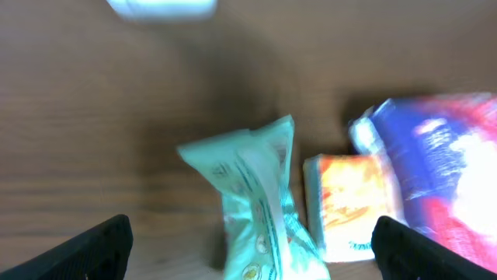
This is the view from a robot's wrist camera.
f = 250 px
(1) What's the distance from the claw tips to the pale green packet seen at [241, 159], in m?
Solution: 0.061 m
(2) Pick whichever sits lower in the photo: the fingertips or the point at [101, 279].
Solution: the point at [101, 279]
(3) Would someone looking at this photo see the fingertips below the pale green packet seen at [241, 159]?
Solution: yes
